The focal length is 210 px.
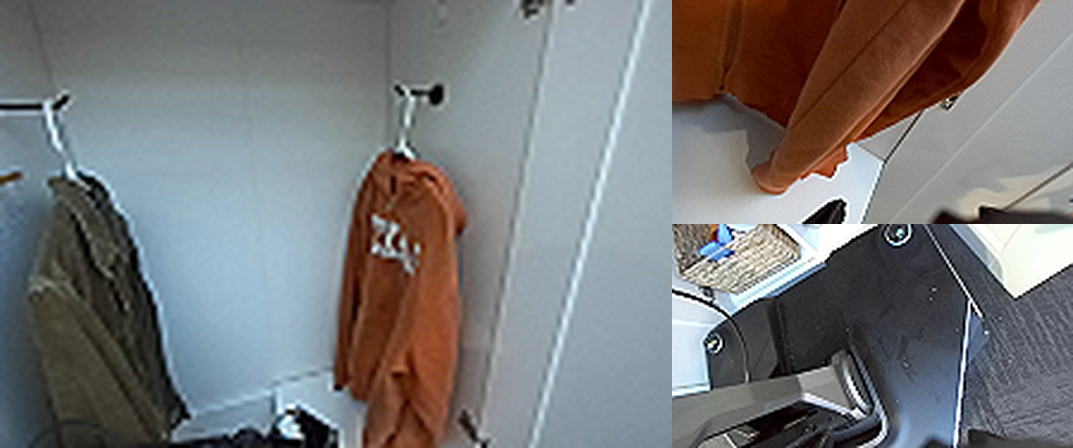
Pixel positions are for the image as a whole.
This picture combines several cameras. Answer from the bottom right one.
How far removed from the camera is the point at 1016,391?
597 millimetres

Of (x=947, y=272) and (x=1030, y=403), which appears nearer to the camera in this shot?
(x=947, y=272)

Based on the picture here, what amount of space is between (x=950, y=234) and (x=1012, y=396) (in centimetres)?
53.3

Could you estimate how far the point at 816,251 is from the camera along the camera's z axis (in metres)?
0.719

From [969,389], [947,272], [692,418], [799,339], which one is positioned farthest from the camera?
[969,389]

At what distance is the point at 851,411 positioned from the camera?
323 millimetres

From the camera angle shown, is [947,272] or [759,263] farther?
[759,263]

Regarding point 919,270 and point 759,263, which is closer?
point 919,270

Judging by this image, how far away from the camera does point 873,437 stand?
38.0 centimetres

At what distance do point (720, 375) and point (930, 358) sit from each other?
0.530 meters

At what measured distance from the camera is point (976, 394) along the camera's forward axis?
62.6 centimetres

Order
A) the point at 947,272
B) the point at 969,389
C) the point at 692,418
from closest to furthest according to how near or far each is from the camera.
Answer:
the point at 692,418 → the point at 947,272 → the point at 969,389

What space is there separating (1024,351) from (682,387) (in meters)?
0.951

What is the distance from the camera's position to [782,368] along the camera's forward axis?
0.490 metres

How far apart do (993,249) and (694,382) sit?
2.812 feet

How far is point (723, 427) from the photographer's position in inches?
6.44

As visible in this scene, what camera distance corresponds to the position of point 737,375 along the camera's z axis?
20.68 inches

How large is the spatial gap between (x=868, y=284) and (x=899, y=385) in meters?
0.219

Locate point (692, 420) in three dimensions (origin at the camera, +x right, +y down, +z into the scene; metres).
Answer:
(-0.119, 0.057, 0.141)

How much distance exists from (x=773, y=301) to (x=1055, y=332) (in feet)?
2.591

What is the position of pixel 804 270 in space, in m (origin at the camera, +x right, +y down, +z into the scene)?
(-0.219, -0.238, 0.734)

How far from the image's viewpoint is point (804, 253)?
0.721 metres

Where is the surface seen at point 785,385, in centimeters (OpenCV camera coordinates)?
(-9.3, 5.4, 23.8)
